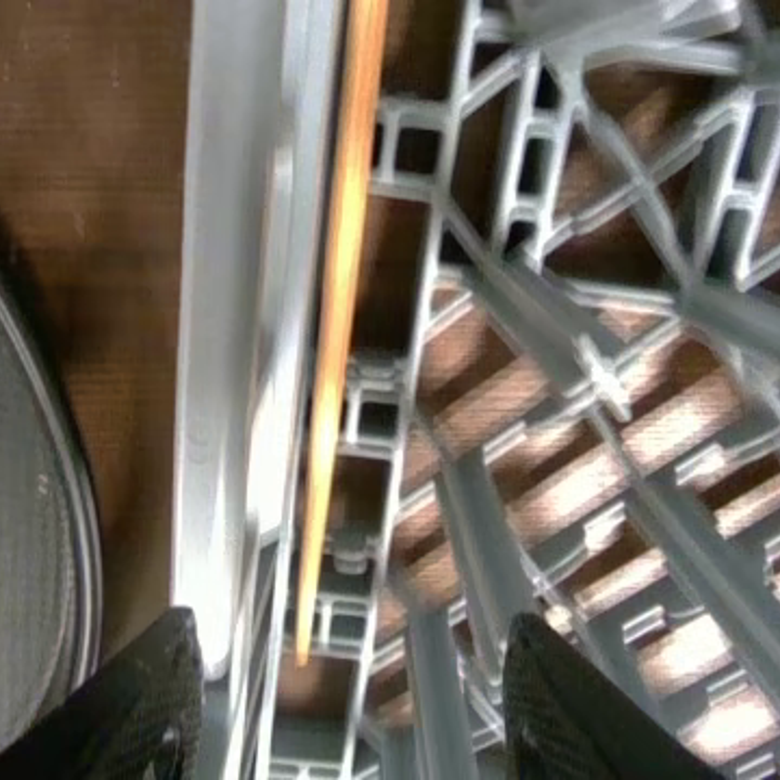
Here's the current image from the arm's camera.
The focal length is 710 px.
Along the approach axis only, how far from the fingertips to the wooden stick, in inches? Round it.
3 inches.
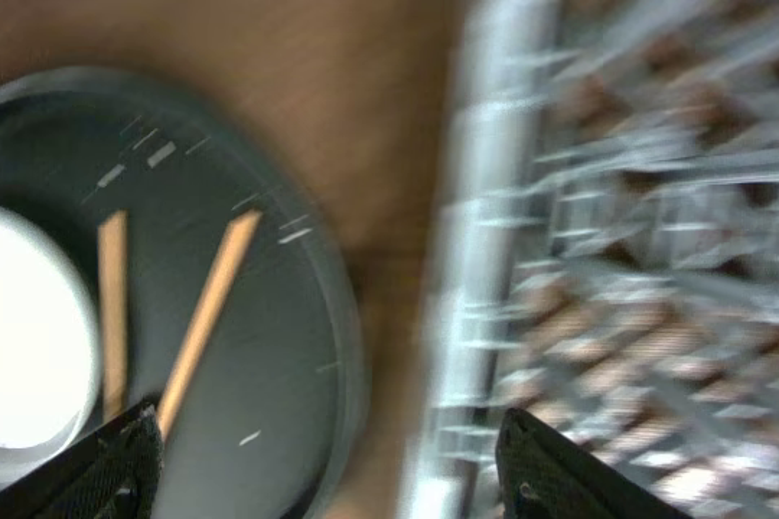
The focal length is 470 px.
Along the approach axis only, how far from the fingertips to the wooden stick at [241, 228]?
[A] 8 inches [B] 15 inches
[A] 8 inches
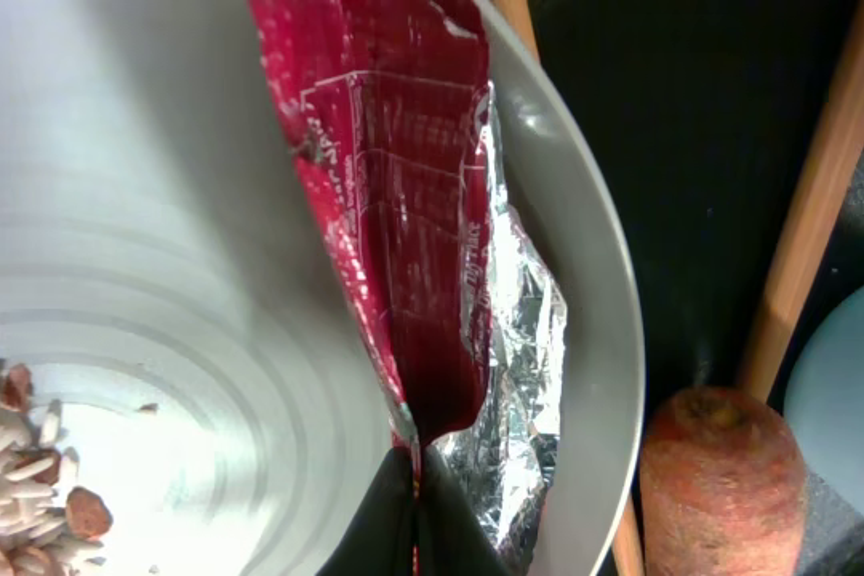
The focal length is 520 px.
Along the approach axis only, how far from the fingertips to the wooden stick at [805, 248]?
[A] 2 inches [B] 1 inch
[B] 1 inch
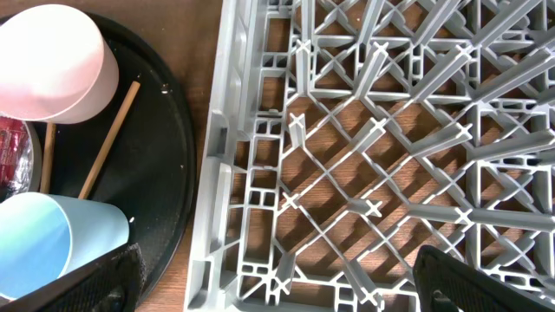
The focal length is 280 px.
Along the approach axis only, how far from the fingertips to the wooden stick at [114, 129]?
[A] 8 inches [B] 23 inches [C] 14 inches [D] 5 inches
[A] 8 inches
